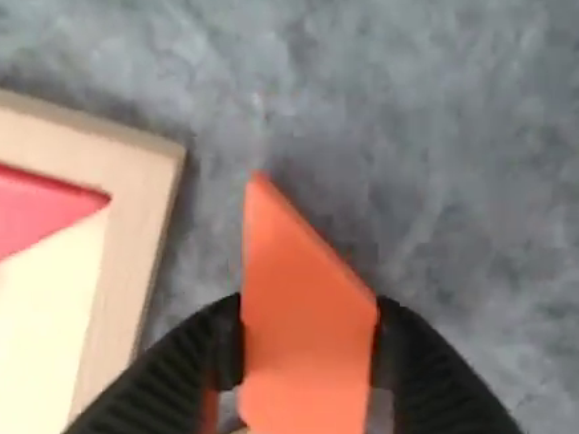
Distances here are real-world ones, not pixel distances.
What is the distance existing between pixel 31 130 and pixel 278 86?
0.136 feet

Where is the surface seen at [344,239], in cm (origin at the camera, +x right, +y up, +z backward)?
(1.1, -0.4, -11.6)

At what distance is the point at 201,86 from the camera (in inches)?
4.12

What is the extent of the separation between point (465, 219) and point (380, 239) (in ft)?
0.054

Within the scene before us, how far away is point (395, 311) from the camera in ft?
0.366

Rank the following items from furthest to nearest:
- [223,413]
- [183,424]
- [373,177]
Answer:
[223,413] → [373,177] → [183,424]

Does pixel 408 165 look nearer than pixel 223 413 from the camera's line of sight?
Yes

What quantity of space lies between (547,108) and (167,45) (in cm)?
6.5

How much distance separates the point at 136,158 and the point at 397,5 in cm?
5.0

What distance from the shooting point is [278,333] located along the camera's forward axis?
0.113 m

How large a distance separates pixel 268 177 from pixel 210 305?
28 millimetres

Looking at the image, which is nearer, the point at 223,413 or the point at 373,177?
the point at 373,177

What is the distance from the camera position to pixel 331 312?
0.109 metres

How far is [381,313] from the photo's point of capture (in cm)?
11.1

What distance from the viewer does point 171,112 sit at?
10.7 centimetres

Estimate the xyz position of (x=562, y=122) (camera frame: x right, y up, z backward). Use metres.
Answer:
(0.047, 0.016, -0.103)

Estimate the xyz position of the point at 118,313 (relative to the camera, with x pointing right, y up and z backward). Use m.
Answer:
(-0.033, -0.019, -0.117)

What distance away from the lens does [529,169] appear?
107 millimetres

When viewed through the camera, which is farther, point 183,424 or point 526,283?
point 526,283

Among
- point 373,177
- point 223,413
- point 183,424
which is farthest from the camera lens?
point 223,413

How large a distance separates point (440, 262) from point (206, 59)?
5.8cm

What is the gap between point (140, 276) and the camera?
0.370ft

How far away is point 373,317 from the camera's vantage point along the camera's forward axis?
0.108m
